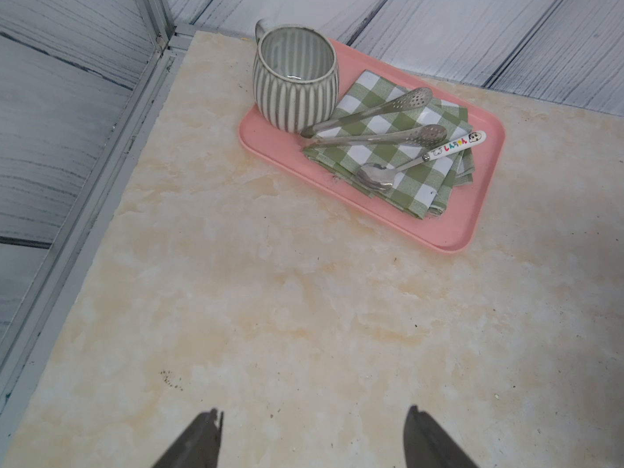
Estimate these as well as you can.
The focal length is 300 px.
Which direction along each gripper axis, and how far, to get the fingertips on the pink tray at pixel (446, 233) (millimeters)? Using the gripper's own axes, the move from the fingertips to the pink tray at pixel (446, 233) is 165 millimeters right, 49 millimeters down and 252 millimeters forward.
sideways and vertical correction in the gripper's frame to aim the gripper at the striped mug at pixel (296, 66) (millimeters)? The sideways and vertical offset from the gripper's axis to the striped mug at pixel (296, 66) is 8 millimeters left and 114 millimeters up.
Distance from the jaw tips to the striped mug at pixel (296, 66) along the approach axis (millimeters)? The forward distance from the fingertips along the gripper's pointing direction to the striped mug at pixel (296, 66) is 359 millimeters.
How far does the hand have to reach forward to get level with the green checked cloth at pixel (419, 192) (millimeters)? Projected onto the approach axis, the distance from the fingertips to the green checked cloth at pixel (419, 192) comes to 272 millimeters.
